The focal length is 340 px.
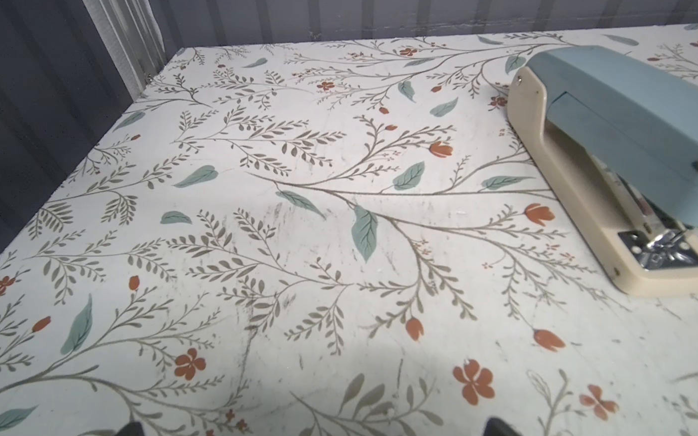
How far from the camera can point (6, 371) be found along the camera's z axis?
0.471ft

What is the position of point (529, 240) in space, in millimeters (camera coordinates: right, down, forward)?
(94, 12, 192)

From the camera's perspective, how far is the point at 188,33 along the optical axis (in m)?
0.393

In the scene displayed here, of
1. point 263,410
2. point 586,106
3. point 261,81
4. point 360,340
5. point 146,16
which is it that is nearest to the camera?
point 263,410

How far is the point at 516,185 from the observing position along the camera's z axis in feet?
0.721

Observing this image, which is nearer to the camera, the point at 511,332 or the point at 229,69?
the point at 511,332

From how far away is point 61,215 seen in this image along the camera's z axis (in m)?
0.215

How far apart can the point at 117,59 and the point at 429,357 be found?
0.439m

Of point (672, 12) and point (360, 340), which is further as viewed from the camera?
point (672, 12)

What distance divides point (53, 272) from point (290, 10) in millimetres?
324

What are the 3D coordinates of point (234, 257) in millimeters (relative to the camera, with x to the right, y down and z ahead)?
(-67, 22, 188)

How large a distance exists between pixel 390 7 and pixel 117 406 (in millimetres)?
388

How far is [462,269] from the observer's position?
18.0cm

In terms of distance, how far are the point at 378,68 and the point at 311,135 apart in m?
0.110

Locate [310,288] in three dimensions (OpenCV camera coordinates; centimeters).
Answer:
(-2.1, 3.5, 17.4)

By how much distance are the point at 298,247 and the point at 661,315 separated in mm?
170

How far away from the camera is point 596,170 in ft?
0.667

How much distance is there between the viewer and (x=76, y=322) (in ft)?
0.529

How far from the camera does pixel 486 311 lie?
164 millimetres

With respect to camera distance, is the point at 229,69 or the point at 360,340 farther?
the point at 229,69

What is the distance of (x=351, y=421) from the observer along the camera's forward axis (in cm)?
13.2

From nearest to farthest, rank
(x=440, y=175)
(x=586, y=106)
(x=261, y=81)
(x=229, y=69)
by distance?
(x=586, y=106) < (x=440, y=175) < (x=261, y=81) < (x=229, y=69)

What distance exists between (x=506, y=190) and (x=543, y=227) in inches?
1.18
